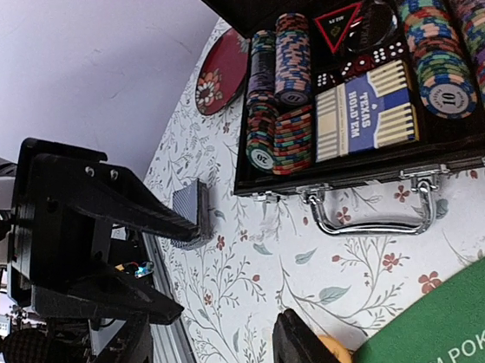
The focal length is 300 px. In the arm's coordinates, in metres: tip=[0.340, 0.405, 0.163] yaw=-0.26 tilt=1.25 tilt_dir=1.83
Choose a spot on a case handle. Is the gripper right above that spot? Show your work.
Case handle: at (422, 187)
Spot straight below the gripper: (392, 304)
Error right in the picture ~ 0.048 m
Error up in the picture ~ 0.065 m
Picture right, in the arm's axes = (cos(yaw), sin(yaw)) = (cos(-0.26), sin(-0.26)) = (0.966, -0.257)
Picture up, in the arm's axes = (-sin(yaw), cos(yaw)) = (0.257, 0.966)
Move = error right * picture right + error up * picture up = 0.048 * (0.966, -0.257) + 0.065 * (0.257, 0.966) = (0.063, 0.050) m
Target = tip + move = (0.340, 0.405) + (0.063, 0.050) = (0.403, 0.455) m
Distance to move = sqrt(0.063**2 + 0.050**2) = 0.080 m
Lined up (within 0.02 m)? 0.080 >= 0.02, so no
